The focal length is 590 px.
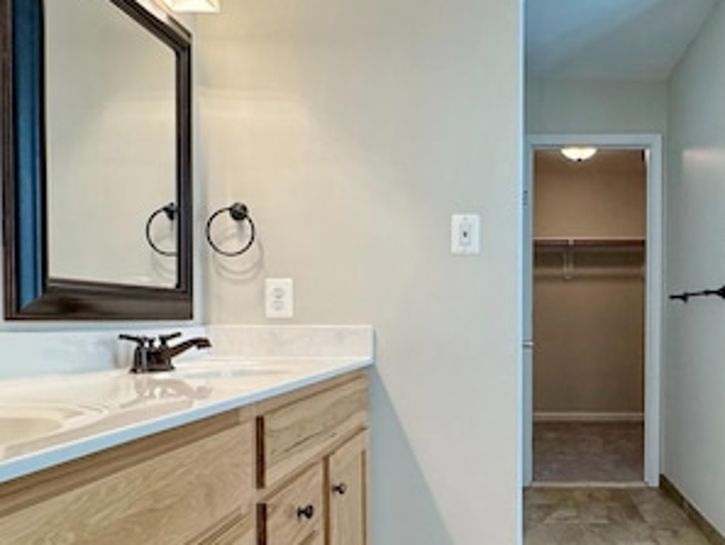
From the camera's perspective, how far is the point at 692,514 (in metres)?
2.45

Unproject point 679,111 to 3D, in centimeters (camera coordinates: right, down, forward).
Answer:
(169, -85, 292)

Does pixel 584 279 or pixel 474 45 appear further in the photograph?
pixel 584 279

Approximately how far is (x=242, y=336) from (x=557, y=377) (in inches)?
162

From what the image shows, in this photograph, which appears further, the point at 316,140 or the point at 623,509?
the point at 623,509

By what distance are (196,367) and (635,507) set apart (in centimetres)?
231

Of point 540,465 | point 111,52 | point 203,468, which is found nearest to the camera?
point 203,468

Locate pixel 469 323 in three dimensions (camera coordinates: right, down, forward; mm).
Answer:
(359, 170, 1851)

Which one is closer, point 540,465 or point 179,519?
point 179,519

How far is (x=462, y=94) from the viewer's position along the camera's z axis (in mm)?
1910

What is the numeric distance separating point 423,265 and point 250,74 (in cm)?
80

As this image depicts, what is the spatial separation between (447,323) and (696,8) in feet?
6.26

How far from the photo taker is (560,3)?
2.60 metres

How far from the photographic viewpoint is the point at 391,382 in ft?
6.25

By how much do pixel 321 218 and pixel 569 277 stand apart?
13.3ft

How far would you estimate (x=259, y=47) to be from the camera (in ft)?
6.81

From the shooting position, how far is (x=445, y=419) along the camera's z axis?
1856 mm

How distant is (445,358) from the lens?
1868mm

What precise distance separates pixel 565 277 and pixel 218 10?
13.9 ft

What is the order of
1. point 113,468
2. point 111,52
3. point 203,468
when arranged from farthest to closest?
point 111,52, point 203,468, point 113,468

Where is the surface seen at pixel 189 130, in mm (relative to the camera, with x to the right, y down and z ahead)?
(-476, -409, 2042)

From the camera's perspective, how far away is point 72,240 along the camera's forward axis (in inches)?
62.5

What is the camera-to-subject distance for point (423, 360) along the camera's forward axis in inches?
74.3
